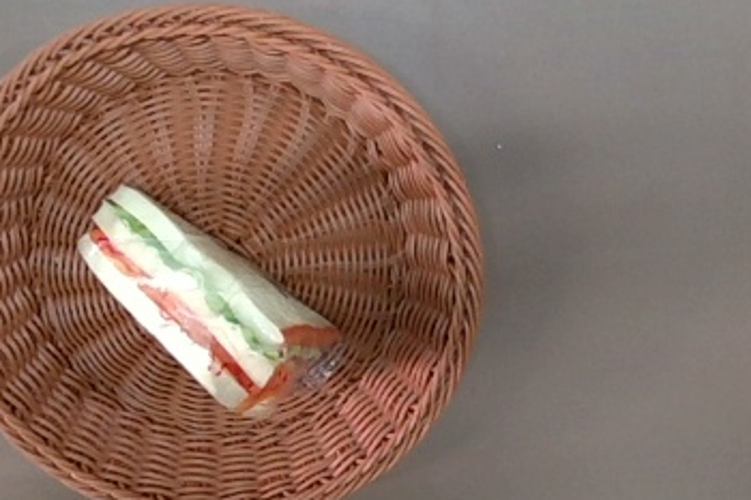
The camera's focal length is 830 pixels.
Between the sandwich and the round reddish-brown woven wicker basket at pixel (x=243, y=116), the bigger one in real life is the round reddish-brown woven wicker basket.
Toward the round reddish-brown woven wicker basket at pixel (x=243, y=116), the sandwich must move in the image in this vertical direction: up.
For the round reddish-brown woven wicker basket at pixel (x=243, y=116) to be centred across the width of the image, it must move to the right.
